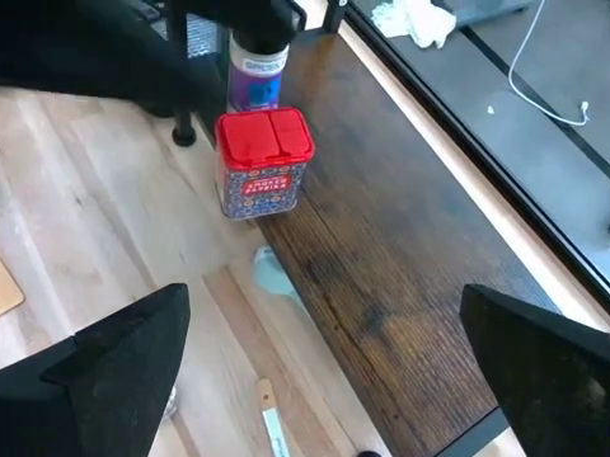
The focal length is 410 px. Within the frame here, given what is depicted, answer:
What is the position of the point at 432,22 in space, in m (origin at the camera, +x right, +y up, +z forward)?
(0.611, 0.991, 1.992)

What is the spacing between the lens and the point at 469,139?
23.03 inches

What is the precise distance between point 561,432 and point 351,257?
282 millimetres

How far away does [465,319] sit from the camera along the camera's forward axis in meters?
0.106

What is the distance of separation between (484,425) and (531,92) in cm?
207.7

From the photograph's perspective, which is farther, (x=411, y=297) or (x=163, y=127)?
(x=163, y=127)

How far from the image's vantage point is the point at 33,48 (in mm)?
126

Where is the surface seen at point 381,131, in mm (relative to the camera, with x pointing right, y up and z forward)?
(79, 100, 429)

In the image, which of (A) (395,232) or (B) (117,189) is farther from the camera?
(B) (117,189)

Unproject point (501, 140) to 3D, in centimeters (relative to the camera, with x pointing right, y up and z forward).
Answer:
(83.7, 37.8, 178.8)

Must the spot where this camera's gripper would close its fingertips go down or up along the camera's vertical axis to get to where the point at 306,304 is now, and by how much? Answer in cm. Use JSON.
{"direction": "down", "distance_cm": 4.2}

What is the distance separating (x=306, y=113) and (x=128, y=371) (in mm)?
376

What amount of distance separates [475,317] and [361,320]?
0.238 m

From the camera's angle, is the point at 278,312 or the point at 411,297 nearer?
the point at 411,297

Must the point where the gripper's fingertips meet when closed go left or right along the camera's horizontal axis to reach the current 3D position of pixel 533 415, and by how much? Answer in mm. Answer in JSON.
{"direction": "right", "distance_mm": 39}

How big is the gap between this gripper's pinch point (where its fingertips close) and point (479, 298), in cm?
3.7

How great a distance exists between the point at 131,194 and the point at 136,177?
0.97 inches

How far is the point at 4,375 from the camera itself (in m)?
0.058

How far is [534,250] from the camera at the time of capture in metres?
0.537

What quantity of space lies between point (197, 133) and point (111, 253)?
18.6 cm

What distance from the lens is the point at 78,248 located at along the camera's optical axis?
16.55 inches

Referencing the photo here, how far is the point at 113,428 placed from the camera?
0.069 metres

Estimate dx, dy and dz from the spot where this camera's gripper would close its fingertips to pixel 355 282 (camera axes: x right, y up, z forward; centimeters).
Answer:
(3.6, -2.6, 23.7)

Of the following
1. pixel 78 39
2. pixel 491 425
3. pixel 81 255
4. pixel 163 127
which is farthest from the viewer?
pixel 163 127

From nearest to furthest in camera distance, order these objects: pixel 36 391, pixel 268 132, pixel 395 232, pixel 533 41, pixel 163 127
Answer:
pixel 36 391, pixel 268 132, pixel 395 232, pixel 163 127, pixel 533 41

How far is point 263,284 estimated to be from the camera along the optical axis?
1.437 ft

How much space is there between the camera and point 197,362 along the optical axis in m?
0.395
